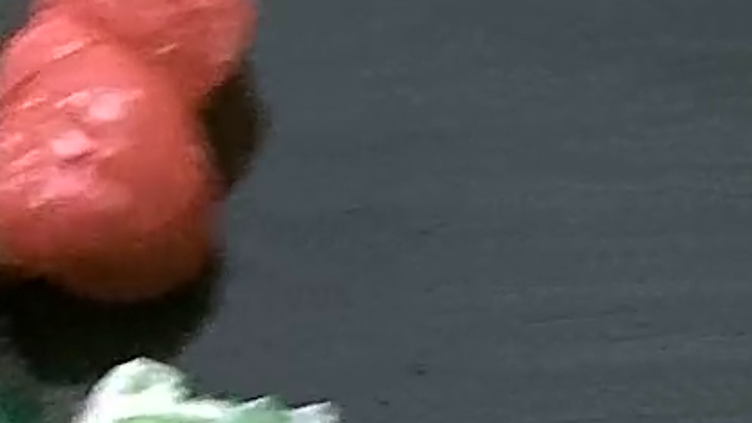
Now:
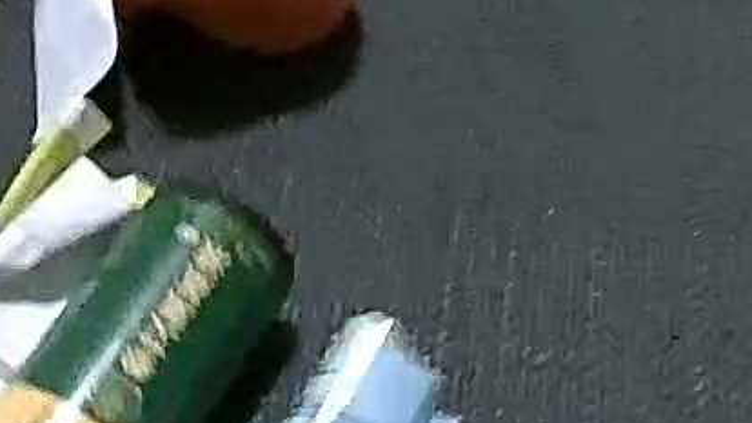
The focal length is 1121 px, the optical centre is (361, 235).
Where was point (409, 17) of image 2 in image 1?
[278, 246]
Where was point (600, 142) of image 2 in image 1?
[442, 389]
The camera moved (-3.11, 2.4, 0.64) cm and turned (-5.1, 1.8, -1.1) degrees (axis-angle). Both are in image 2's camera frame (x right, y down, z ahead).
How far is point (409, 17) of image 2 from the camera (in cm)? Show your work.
In image 1: (278, 246)
Lens distortion: small
With the camera's turn undone = (278, 246) rotated by (5.1, -1.8, 1.1) degrees = (243, 144)
Parallax in x = 243 - 409 = -166 px
Pixels from centre = 243 - 361 = -118 px
Depth = (focal length * move right - pixels from centre * move ahead) / parallax = (1121 * (-3.11) - (-118) * 0.64) / (-166) = (-3486.31 - (-75.52)) / (-166) = -3410.79 / (-166) = 20.5 cm
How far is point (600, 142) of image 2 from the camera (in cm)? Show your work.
In image 1: (442, 389)
Lens distortion: small
With the camera's turn undone = (442, 389) rotated by (5.1, -1.8, 1.1) degrees = (404, 289)
Parallax in x = 404 - 600 = -196 px
Pixels from centre = 404 - 361 = 43 px
Depth = (focal length * move right - pixels from centre * move ahead) / parallax = (1121 * (-3.11) - 43 * 0.64) / (-196) = (-3486.31 - 27.52) / (-196) = -3513.83 / (-196) = 17.9 cm
